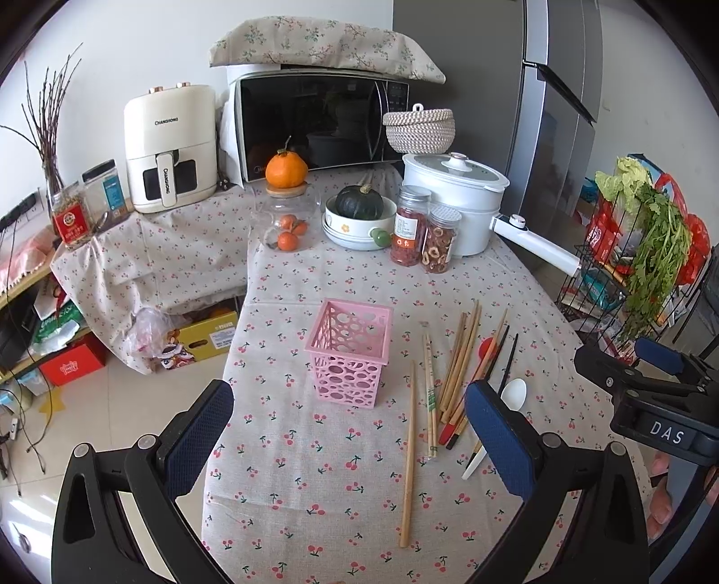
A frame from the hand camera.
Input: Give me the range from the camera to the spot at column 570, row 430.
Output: approx. 10.2 inches
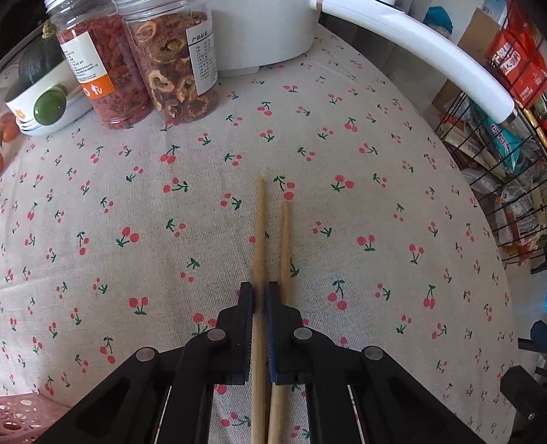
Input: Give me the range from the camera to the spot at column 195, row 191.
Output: approx. 5.7 inches
